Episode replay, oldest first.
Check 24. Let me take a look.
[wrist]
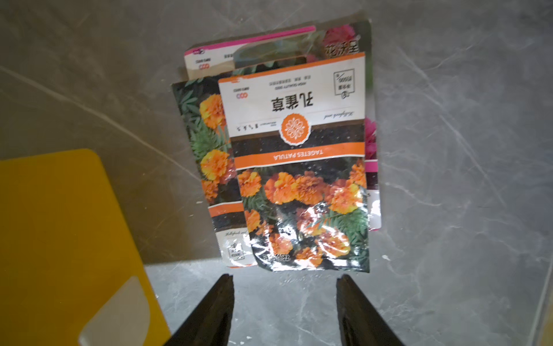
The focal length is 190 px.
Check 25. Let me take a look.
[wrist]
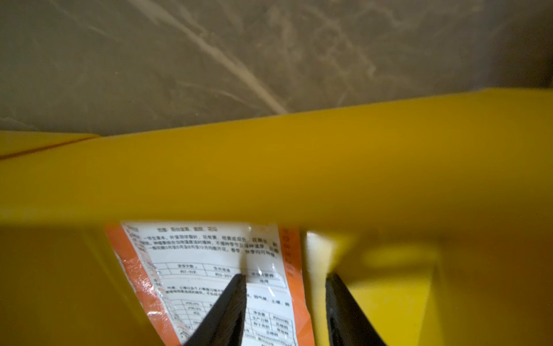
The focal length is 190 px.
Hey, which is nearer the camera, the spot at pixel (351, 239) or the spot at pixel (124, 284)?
The spot at pixel (351, 239).
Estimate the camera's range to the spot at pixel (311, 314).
Around 0.107 m.
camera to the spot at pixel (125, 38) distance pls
Around 0.076 m.
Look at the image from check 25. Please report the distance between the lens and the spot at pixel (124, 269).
Around 0.128 m.
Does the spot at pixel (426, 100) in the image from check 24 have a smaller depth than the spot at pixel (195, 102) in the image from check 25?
No.
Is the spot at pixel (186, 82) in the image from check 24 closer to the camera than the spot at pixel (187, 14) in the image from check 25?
No.
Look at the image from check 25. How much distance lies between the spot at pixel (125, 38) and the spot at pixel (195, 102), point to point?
Around 0.034 m.
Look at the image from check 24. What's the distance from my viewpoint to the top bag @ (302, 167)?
Around 0.173 m.
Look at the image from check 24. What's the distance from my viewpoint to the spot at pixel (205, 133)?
Around 0.173 m.
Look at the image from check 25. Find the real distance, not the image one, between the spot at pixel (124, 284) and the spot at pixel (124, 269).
Around 0.017 m.
